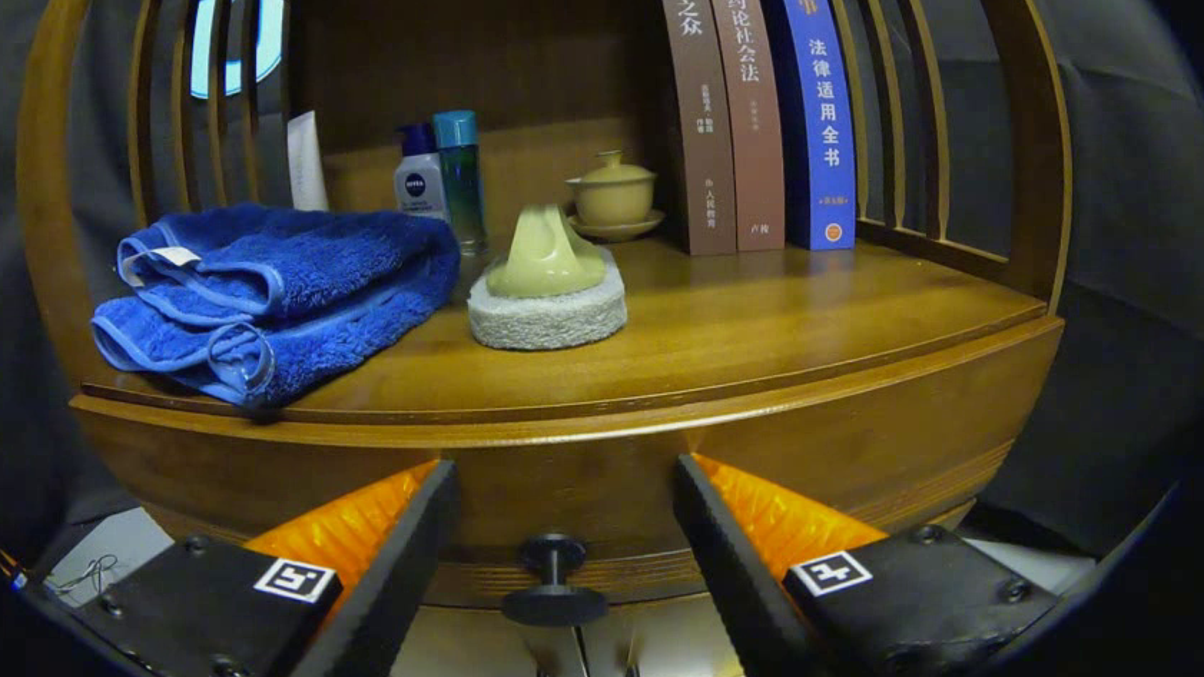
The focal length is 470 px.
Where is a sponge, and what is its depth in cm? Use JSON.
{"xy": [517, 322], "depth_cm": 18.9}
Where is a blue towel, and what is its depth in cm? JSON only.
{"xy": [275, 291], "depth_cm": 16.0}
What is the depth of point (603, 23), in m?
0.414
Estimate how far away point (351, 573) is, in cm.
7.2
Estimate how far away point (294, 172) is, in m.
0.375
